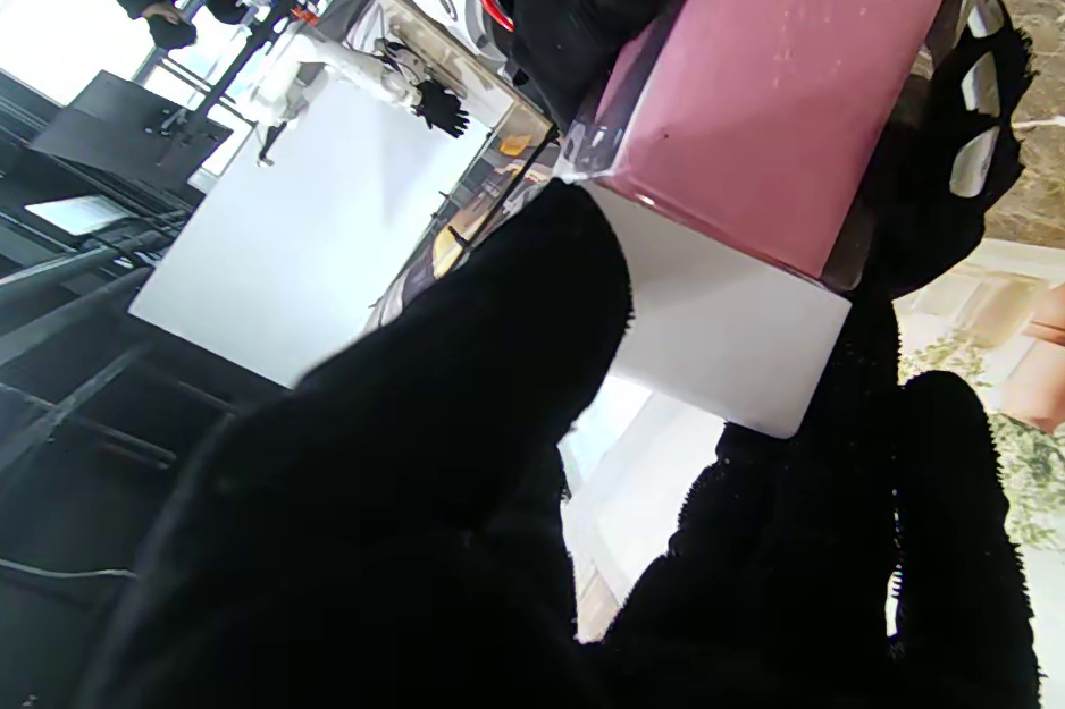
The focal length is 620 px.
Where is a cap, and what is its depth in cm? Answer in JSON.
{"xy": [729, 338], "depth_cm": 10.7}
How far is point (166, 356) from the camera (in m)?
3.447
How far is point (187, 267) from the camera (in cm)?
326.5
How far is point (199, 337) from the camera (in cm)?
345.2
